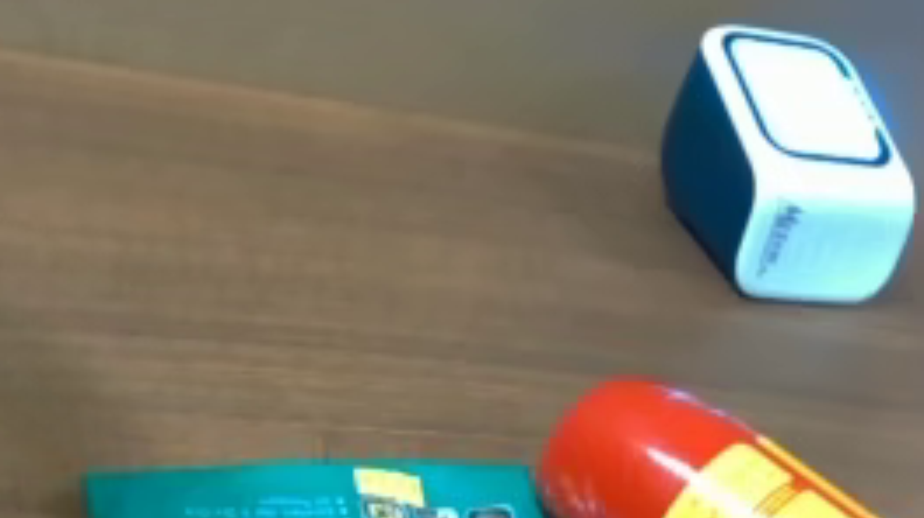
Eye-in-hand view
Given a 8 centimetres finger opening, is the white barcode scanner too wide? yes
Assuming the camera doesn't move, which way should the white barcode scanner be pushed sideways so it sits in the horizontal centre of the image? left
